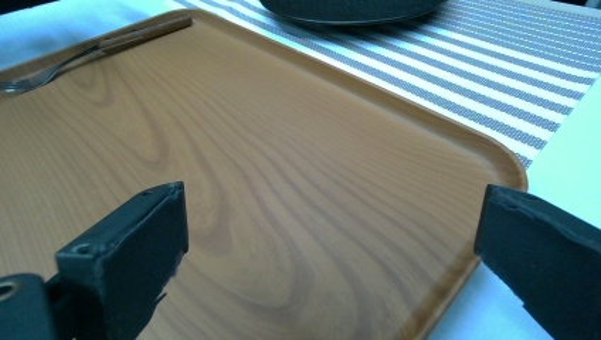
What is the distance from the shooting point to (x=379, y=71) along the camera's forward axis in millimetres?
255

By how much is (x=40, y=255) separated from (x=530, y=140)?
0.286m

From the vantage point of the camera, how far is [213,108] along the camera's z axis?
231mm

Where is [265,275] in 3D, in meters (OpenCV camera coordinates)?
(-0.015, 0.048, 0.141)

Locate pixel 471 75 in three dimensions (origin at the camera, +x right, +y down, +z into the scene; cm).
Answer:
(13.6, -7.5, 24.2)

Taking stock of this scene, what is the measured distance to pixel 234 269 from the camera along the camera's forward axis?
144 mm

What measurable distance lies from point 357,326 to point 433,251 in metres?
0.050

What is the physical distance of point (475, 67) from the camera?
0.820 ft

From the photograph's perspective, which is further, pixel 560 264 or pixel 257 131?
pixel 257 131

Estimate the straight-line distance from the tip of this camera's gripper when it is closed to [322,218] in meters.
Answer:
0.049

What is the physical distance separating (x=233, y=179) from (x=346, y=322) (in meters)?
0.100

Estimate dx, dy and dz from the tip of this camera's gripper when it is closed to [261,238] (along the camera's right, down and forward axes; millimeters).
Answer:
(-28, 26, 42)

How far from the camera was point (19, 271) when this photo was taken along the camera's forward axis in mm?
151

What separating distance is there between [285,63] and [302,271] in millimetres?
188

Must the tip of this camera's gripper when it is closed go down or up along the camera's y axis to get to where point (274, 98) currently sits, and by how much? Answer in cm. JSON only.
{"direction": "up", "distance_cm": 6.3}

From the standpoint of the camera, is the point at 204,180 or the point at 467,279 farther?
the point at 204,180

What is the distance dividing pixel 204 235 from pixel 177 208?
8.2cm

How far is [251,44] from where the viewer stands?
0.294 meters

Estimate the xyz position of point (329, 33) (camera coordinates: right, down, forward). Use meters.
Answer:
(0.030, -0.138, 0.307)

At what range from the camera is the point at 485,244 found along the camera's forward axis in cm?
8.5

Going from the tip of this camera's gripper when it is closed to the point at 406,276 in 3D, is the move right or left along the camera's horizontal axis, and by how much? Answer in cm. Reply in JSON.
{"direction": "right", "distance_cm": 3.8}

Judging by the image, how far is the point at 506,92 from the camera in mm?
224

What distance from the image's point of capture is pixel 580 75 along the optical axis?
0.762ft

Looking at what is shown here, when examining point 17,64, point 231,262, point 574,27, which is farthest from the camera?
point 17,64

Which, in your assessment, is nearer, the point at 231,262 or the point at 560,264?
the point at 560,264

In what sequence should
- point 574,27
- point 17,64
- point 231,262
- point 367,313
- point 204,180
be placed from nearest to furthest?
point 367,313, point 231,262, point 204,180, point 574,27, point 17,64

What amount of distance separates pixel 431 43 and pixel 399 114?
0.397ft
